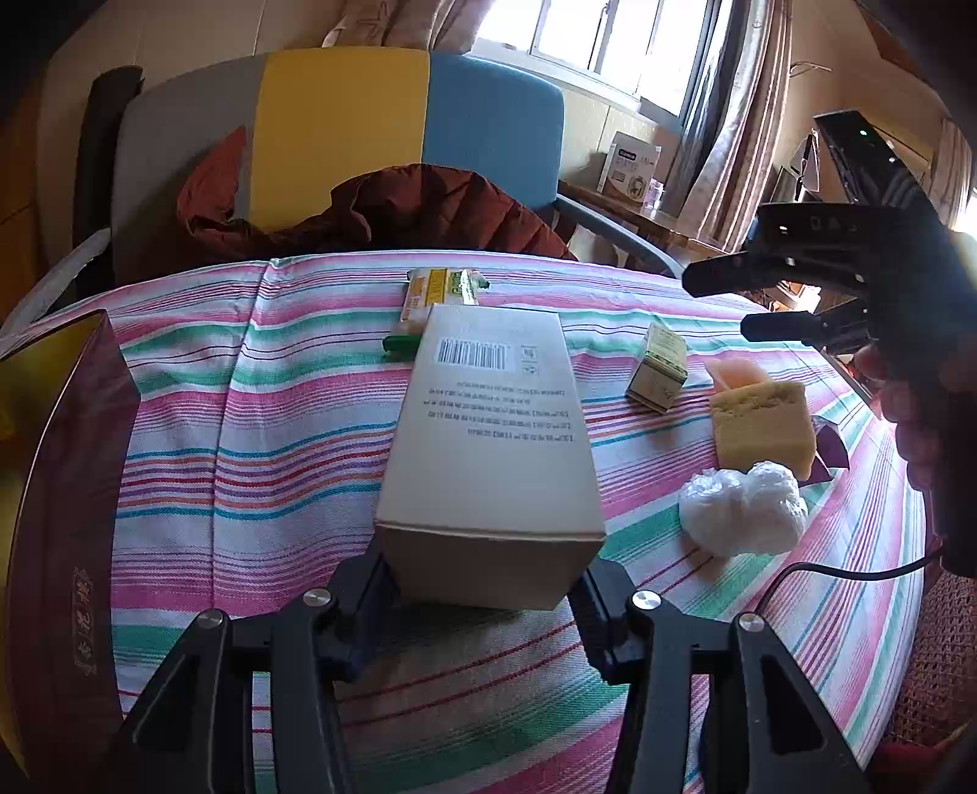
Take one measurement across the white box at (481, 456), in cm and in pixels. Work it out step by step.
Actual size ≈ 4.9 cm
Opposite edges: (391, 449), (593, 465)
Size in pixels = √((593 − 391)² + (465 − 449)²) = 203 px
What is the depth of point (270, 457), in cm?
13.8
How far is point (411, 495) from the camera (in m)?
0.080
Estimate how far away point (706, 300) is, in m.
0.454
